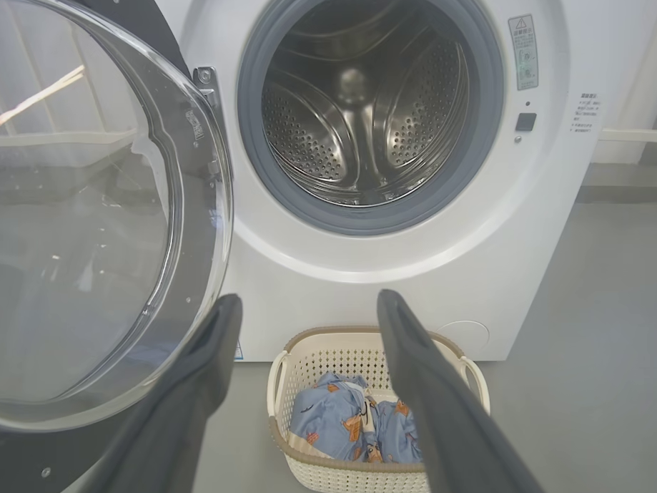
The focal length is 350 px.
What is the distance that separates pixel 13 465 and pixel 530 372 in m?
0.743

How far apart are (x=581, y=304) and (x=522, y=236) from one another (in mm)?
464

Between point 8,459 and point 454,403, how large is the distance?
12.57 inches

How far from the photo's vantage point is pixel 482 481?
0.197 feet

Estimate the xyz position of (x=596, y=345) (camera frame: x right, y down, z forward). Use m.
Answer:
(0.539, 0.201, 0.718)

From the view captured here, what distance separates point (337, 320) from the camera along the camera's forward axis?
23.92 inches

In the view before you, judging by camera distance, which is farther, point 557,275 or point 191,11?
point 557,275

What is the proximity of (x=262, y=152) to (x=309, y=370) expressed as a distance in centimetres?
37.0

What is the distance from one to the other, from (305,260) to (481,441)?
1.626 feet

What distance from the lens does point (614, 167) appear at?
1.390m

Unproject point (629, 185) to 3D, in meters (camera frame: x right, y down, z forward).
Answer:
(1.068, -0.216, 1.248)

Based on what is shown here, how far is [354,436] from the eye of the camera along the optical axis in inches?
20.05

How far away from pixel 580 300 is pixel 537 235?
0.457 m

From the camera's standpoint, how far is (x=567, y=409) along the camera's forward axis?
604 millimetres

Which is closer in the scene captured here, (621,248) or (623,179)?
(621,248)

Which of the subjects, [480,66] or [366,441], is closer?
[480,66]

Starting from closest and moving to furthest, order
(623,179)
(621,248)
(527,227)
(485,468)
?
(485,468)
(527,227)
(621,248)
(623,179)

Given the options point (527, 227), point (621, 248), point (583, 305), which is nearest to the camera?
point (527, 227)

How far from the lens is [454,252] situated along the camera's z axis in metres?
0.535

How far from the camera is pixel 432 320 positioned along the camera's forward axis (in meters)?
0.603

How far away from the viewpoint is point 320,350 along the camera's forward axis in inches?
23.79

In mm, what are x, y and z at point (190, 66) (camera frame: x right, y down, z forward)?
(-158, -207, 394)

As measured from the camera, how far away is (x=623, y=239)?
105.8cm
